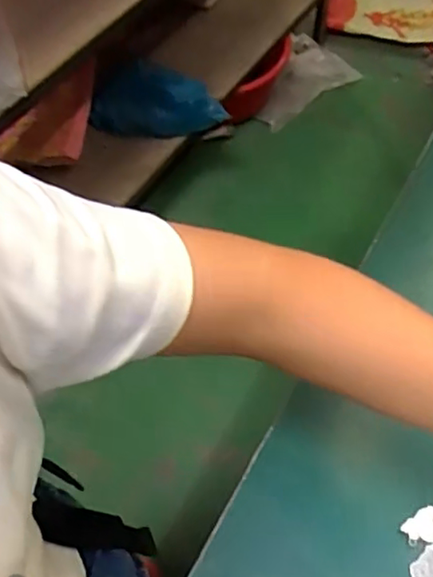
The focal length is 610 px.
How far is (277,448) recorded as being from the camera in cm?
45.7

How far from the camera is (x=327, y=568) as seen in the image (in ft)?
1.377

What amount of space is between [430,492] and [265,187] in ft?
4.435

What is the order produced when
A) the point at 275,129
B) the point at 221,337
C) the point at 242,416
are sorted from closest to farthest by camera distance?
the point at 221,337, the point at 242,416, the point at 275,129

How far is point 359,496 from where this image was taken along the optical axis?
0.443 meters

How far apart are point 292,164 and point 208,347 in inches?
54.60

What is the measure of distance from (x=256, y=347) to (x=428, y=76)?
4.944 ft

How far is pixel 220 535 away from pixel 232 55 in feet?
3.668

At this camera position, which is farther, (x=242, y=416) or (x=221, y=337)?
(x=242, y=416)

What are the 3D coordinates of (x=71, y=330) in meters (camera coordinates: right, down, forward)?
(-0.066, 0.019, 0.279)

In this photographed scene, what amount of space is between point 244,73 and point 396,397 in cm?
117.6

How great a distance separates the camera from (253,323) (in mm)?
341

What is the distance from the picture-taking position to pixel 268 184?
1722 millimetres

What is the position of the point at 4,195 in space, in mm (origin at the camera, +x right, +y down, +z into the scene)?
(-86, -38, 249)

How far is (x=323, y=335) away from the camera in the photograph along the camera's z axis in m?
0.323

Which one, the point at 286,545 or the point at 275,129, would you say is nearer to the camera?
the point at 286,545

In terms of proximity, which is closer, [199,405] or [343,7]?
[199,405]

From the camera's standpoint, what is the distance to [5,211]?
24.9cm

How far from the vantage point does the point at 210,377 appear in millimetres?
1166

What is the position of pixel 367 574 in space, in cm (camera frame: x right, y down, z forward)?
(10.4, 19.8, 41.7)

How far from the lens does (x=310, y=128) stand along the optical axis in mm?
1626

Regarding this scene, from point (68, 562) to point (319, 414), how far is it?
0.238 m

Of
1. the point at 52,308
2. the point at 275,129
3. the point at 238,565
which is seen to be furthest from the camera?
the point at 275,129
